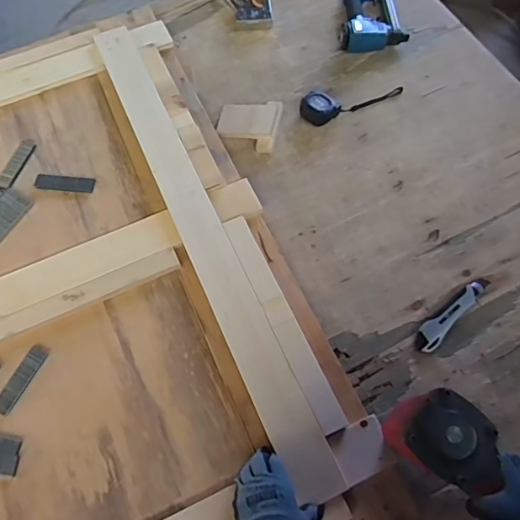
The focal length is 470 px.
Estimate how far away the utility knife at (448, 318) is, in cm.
77.2
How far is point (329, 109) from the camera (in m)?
0.93
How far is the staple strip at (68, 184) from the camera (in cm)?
86.7
